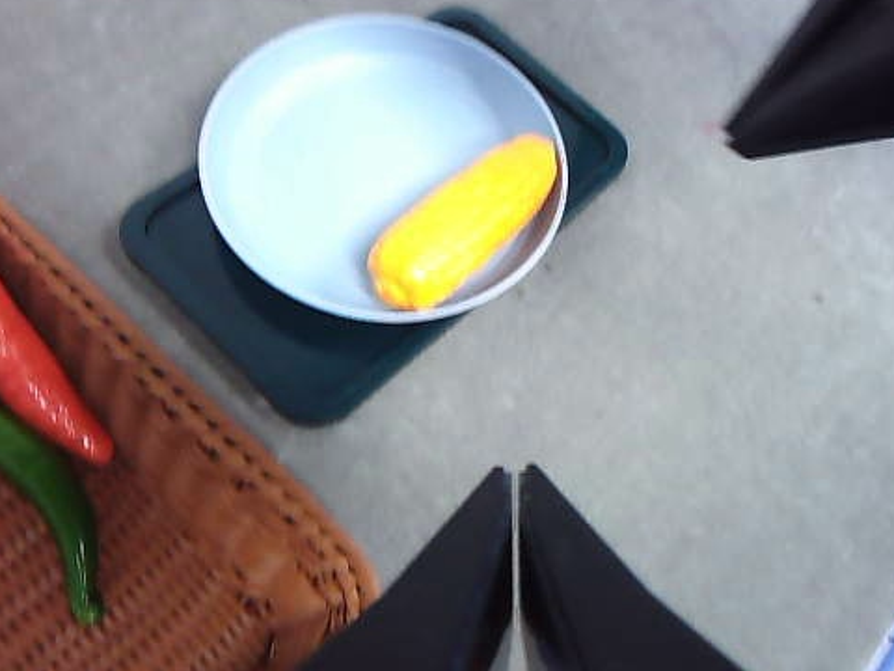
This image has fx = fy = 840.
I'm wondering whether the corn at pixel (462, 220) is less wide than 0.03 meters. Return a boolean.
false
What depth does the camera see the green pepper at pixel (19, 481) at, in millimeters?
366 millimeters
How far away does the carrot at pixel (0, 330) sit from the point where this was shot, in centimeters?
37.8 centimeters
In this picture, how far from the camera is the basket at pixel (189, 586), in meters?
0.377 meters
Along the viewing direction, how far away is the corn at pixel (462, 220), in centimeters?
45.8 centimeters
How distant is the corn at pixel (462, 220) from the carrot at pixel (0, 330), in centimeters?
22.2 centimeters
